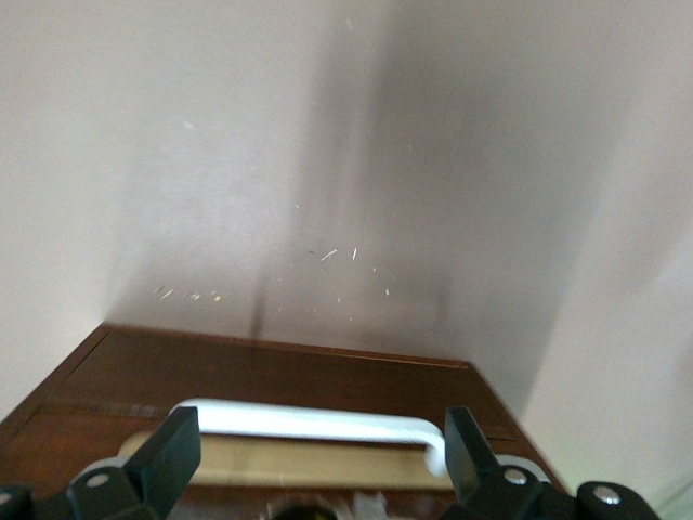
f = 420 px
### The gripper needs to line up with the white handle at (236,417); what side-to-side move does that take? Answer in a sentence.
The off-center distance of the white handle at (236,417) from the gripper centerline is 6cm left.

### Along the approach axis only, how far from the fingertips to the white handle at (236,417)? Answer in a sentence.
The white handle at (236,417) lies ahead of the gripper tips, along the gripper axis, by 8cm.

